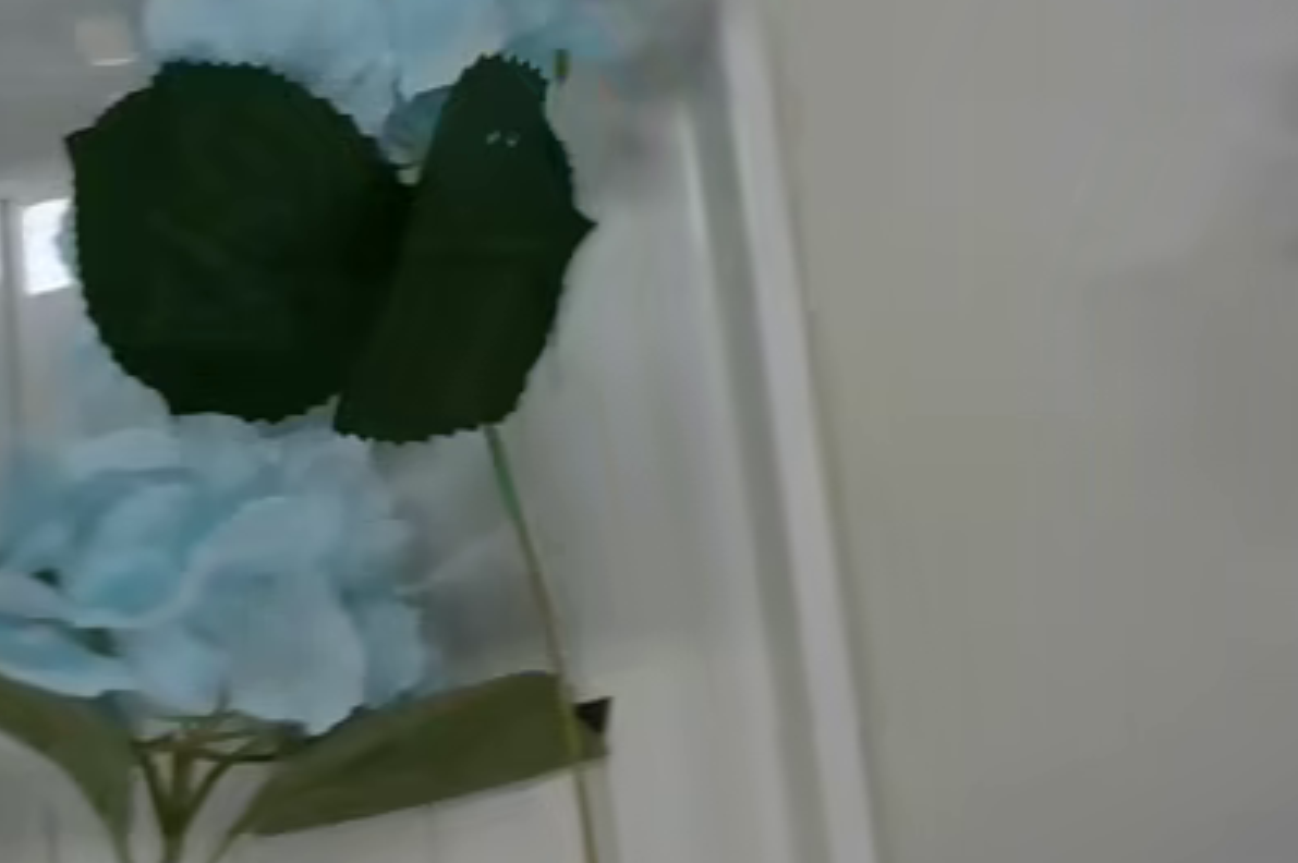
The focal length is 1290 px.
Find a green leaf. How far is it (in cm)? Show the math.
Pixel: (204, 240)
Edge pixels: (218, 410), (247, 71)
Size in pixels = sqrt((247 - 218)**2 + (410 - 71)**2) = 340 px
Real size ~ 7.6 cm
Distance from the camera = focal length * real size / size in pixels = 1290 * 7.6 / 340 = 28.8 cm
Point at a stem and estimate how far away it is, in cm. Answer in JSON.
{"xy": [577, 763], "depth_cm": 37.0}
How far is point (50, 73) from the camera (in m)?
0.362
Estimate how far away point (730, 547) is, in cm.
38.2
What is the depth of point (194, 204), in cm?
28.0
